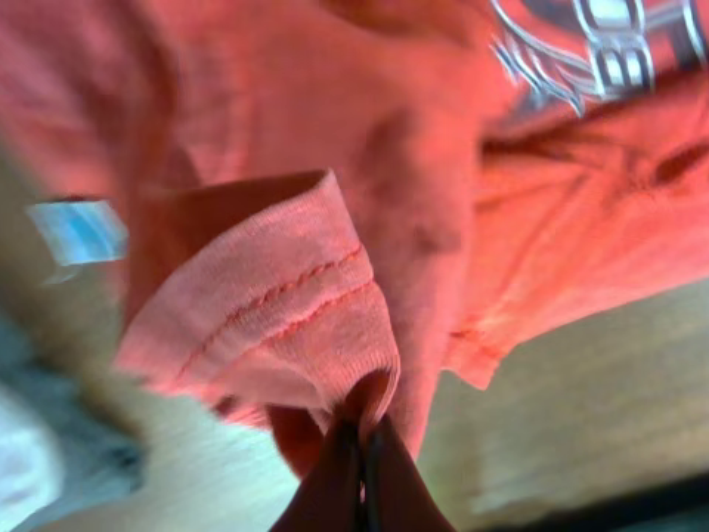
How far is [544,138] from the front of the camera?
0.192m

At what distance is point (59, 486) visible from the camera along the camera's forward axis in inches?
10.95

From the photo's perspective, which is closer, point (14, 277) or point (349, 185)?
point (349, 185)

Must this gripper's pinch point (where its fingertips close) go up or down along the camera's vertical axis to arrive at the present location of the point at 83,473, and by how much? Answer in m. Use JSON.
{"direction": "down", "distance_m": 0.090}

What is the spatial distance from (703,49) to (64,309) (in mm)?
318

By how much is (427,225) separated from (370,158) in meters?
0.034

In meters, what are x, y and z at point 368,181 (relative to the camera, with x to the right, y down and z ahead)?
(0.006, -0.033, 0.186)

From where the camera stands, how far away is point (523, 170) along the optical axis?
19.4 cm

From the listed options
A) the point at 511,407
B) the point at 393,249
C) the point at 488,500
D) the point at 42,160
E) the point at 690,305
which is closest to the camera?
the point at 393,249

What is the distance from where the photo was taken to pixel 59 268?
0.809 feet

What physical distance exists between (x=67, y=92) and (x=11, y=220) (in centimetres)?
7.8

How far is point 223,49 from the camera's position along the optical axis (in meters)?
0.179

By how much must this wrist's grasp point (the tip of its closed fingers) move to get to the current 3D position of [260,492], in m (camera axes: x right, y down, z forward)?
(-0.071, 0.135, 0.263)

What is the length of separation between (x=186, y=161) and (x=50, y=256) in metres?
0.103

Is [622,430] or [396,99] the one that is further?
[622,430]

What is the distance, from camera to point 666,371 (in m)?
0.271

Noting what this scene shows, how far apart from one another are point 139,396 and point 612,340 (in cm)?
28.2

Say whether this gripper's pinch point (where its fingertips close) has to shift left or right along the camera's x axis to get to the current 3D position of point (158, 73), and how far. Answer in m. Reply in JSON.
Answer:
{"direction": "left", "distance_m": 0.077}

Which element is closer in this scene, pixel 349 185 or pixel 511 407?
pixel 349 185

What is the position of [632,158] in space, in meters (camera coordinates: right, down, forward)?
(0.113, -0.043, 0.190)

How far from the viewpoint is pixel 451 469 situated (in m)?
0.330

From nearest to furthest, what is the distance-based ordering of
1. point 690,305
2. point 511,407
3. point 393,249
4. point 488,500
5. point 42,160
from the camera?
1. point 393,249
2. point 42,160
3. point 690,305
4. point 511,407
5. point 488,500

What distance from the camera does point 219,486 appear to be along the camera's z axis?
35.6cm

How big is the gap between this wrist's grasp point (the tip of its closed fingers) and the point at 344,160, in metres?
0.119

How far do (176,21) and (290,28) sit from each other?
41 millimetres

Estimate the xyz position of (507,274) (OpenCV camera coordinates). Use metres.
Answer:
(0.068, 0.004, 0.213)

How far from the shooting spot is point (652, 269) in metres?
0.221
